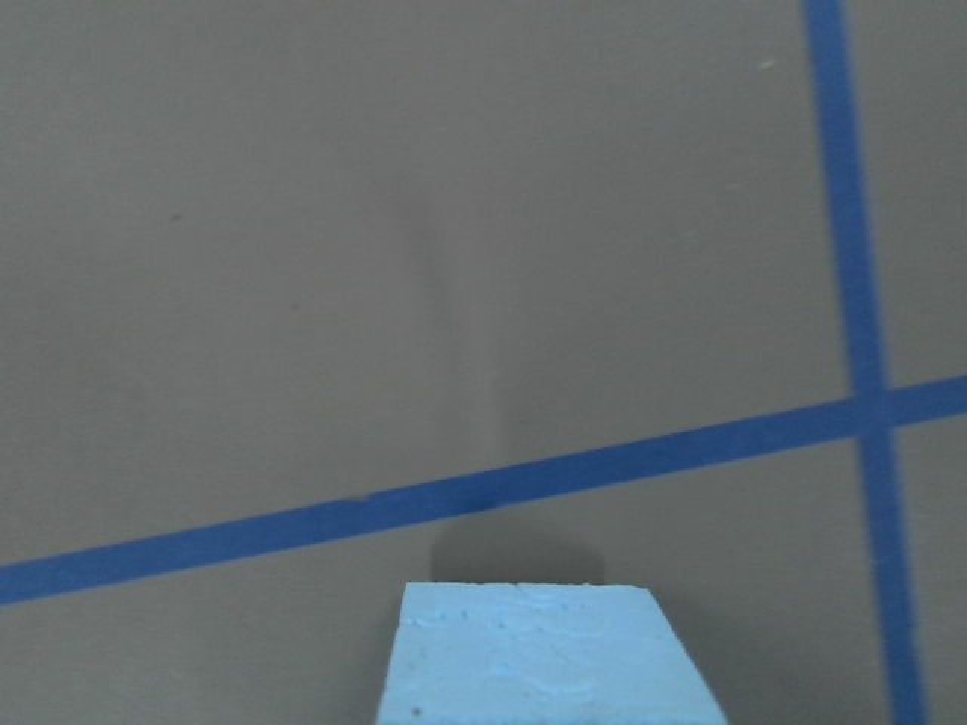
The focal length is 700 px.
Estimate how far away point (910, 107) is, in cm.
18.5
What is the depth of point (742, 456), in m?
0.185
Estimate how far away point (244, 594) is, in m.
0.184
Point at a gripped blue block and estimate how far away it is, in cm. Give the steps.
Pixel: (535, 656)
Edges: (392, 653), (688, 653)
Span in pixels = 688 - 392 = 296 px
Actual span ≈ 6.0 cm
Distance from the camera = focal length * actual span / span in pixels = 700 * 6.0 / 296 = 14.2 cm
